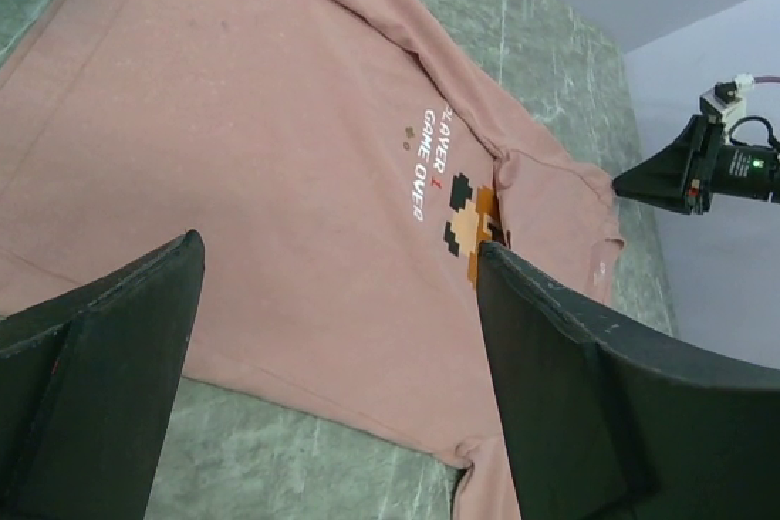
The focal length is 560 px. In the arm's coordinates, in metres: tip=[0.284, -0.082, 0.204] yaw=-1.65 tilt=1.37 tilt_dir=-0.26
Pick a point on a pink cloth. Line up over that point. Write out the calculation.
Pink cloth: at (235, 80)
Going straight down, the gripper lands at: (99, 329)
Gap right in the image ≈ 0.054 m
Gap up in the image ≈ 0.171 m
Image right, in the arm's axes = (cos(yaw), sin(yaw)) = (cos(-1.65), sin(-1.65)) = (-0.079, -0.997)
Image up, in the arm's axes = (-sin(yaw), cos(yaw)) = (0.997, -0.079)
Move = gap right × image right + gap up × image up = 0.054 × (-0.079, -0.997) + 0.171 × (0.997, -0.079) = (0.166, -0.067) m
Target = tip + move = (0.284, -0.082) + (0.166, -0.067) = (0.450, -0.149) m
Distance to move = √(0.166² + (-0.067)²) = 0.179 m
Lined up before moving (within 0.02 m)? 0.179 ≥ 0.02, so no
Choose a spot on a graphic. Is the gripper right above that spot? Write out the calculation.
Graphic: at (473, 223)
Going straight down, the gripper lands at: (99, 329)
Gap right in the image ≈ 0.309 m
Gap up in the image ≈ 0.132 m
Image right, in the arm's axes = (cos(yaw), sin(yaw)) = (cos(-1.65), sin(-1.65)) = (-0.079, -0.997)
Image up, in the arm's axes = (-sin(yaw), cos(yaw)) = (0.997, -0.079)
Move = gap right × image right + gap up × image up = 0.309 × (-0.079, -0.997) + 0.132 × (0.997, -0.079) = (0.107, -0.319) m
Target = tip + move = (0.284, -0.082) + (0.107, -0.319) = (0.391, -0.401) m
Distance to move = √(0.107² + (-0.319)²) = 0.336 m
Lined up (within 0.02 m)? 0.336 ≥ 0.02, so no
